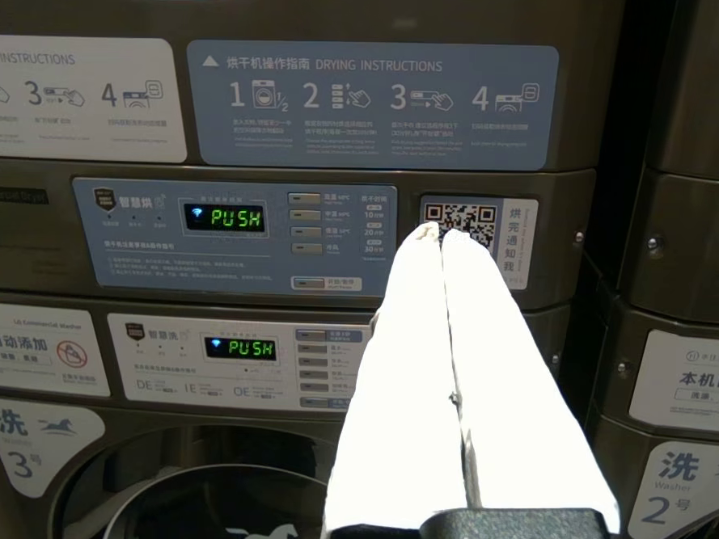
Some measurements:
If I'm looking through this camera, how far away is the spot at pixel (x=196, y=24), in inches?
16.0 in
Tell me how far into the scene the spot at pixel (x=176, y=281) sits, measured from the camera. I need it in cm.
49.9 cm
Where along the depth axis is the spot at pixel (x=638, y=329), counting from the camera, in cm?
49.2 cm
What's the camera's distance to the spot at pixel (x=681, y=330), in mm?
470 mm
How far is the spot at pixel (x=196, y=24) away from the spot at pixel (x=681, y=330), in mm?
486 mm
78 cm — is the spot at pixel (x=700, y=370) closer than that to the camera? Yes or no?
yes
